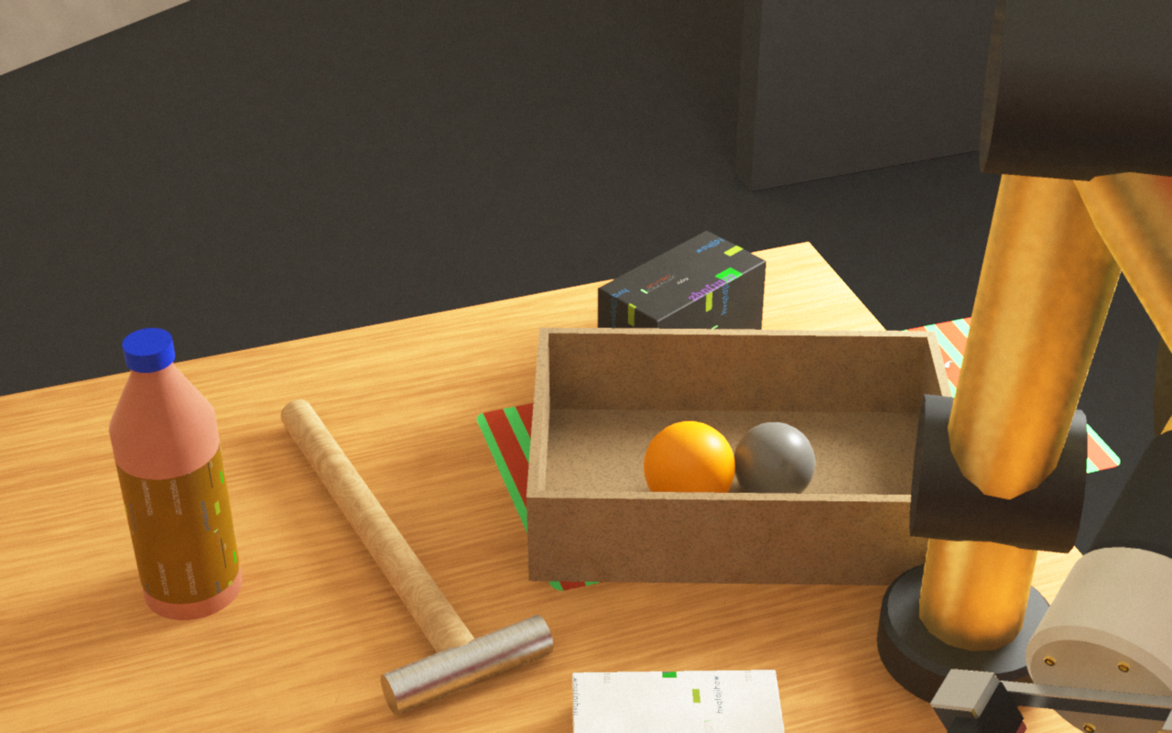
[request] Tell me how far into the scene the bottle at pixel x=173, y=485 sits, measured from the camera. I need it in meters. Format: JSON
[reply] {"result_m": 1.064}
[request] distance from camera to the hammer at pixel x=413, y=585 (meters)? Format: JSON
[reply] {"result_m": 1.122}
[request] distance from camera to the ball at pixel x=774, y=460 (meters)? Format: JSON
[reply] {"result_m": 1.185}
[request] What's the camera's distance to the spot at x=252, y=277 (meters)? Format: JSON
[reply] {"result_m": 3.035}
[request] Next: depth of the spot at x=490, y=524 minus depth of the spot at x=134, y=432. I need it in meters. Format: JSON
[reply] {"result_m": 0.162}
